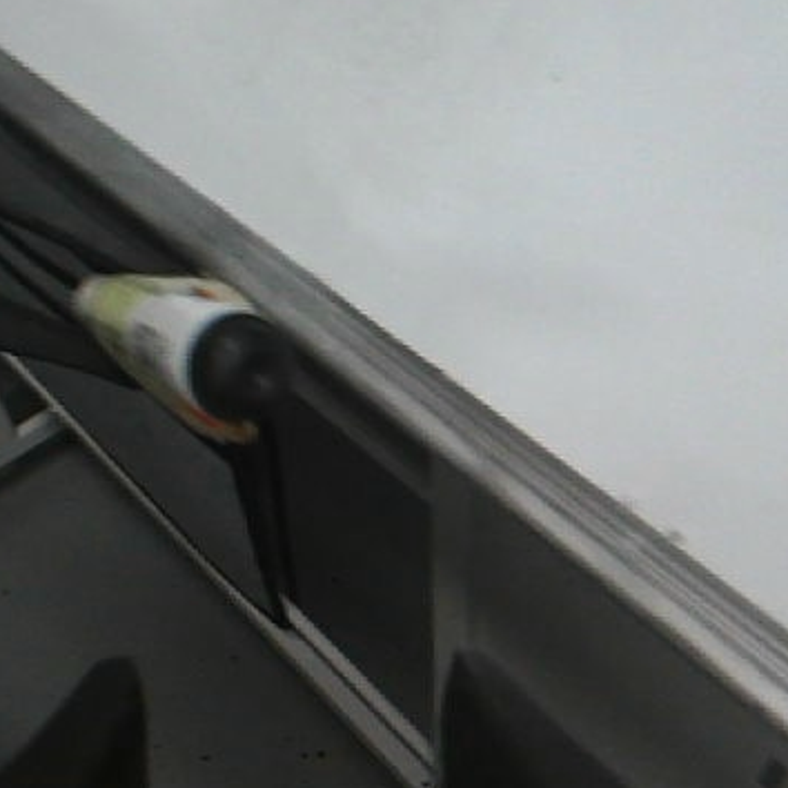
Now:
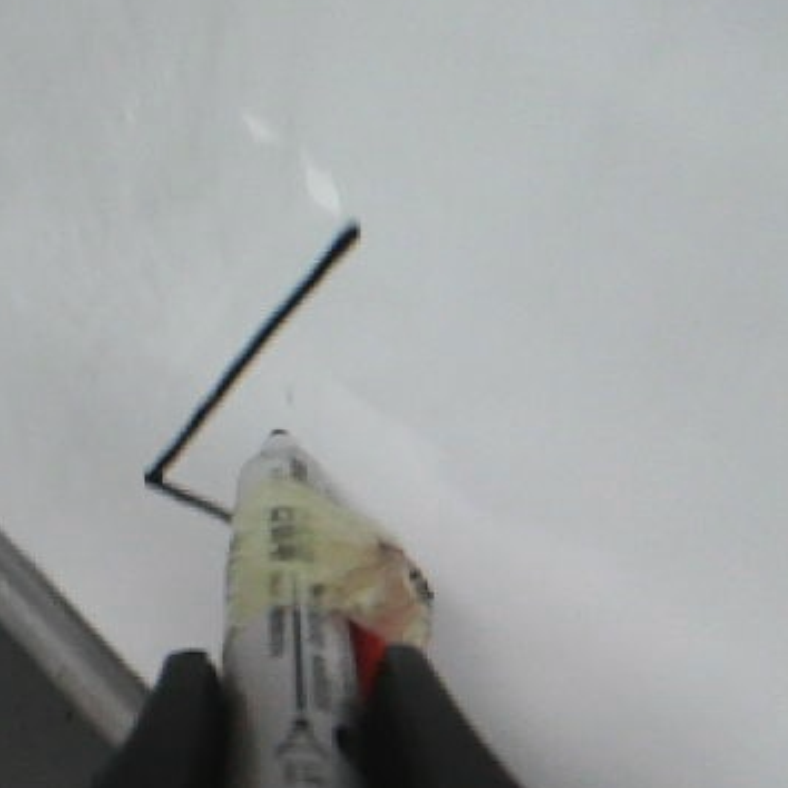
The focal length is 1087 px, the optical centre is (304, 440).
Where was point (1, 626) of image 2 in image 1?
[286, 332]
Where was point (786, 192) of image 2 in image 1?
out of view
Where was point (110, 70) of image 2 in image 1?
out of view
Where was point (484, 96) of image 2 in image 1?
out of view
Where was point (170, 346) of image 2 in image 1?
[469, 62]
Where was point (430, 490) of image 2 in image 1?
[709, 132]
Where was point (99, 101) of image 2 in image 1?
out of view
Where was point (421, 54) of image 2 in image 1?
out of view
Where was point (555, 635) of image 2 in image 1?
out of view
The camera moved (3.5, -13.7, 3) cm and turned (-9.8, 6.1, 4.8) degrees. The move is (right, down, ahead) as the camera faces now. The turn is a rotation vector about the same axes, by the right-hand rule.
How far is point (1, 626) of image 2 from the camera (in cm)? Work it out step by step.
In image 1: (286, 332)
Lens distortion: small
Without the rotation = (286, 332) rotated by (9.8, -6.1, -4.8) degrees = (150, 144)
Disparity in y = 144 − 626 = -482 px
Pixels from centre = 144 − 440 = -296 px
Depth = (focal length × move down − pixels from centre × move ahead) ÷ disparity = (1087 × (-13.7) − (-296) × 3) ÷ (-482) = (-14891.9 − (-888)) ÷ (-482) = -14003.9 ÷ (-482) = 29.1 cm
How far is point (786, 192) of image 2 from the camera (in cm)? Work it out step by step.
In image 1: out of view, so can't triangulate
Estimated depth ≈ 18.8 cm
